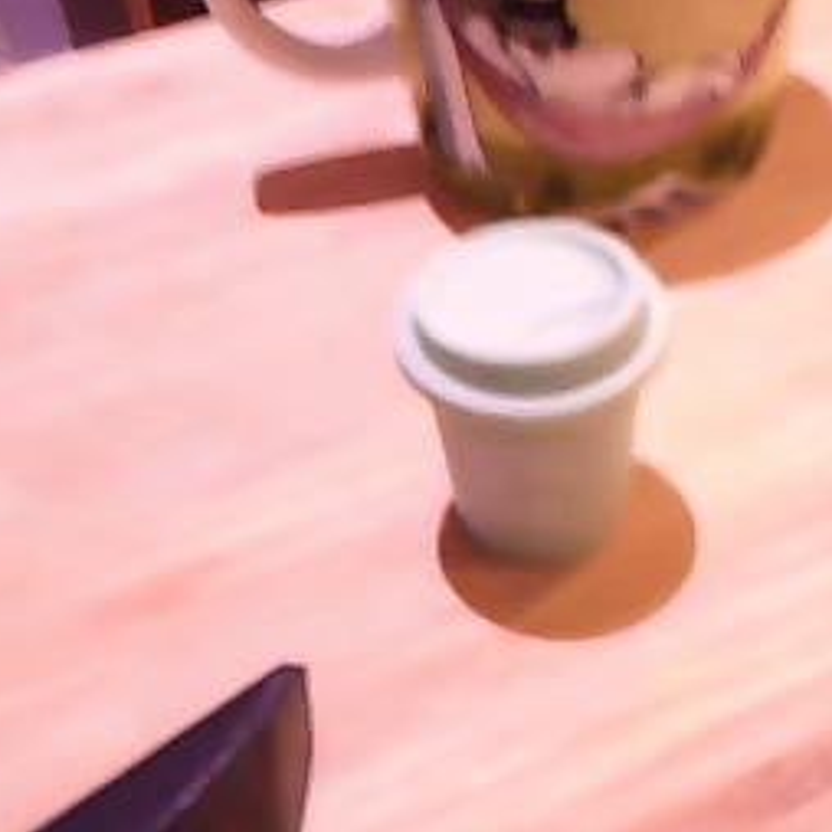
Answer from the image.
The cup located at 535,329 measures 31 mm across.
